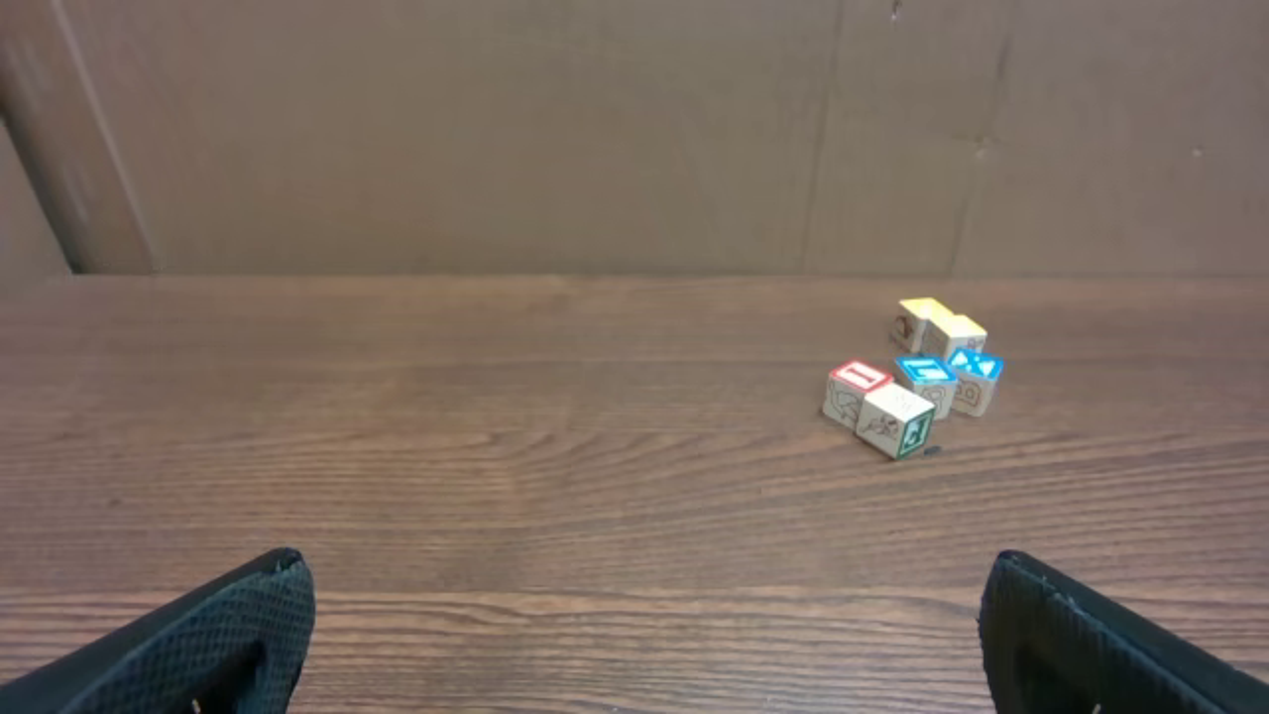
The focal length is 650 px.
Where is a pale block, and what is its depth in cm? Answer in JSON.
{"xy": [897, 413], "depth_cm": 37.3}
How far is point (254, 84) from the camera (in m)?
0.56
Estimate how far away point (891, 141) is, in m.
0.57
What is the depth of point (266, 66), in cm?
55.2
